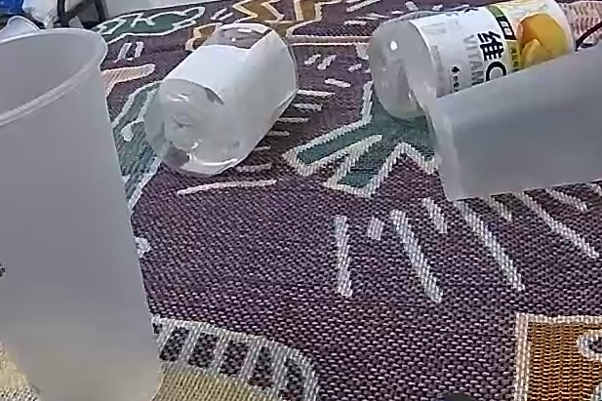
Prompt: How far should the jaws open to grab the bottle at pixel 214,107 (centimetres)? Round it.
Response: ~7 centimetres.

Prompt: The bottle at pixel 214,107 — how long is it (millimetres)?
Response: ~114 millimetres.

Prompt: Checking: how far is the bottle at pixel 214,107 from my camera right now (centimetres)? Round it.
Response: ~43 centimetres.

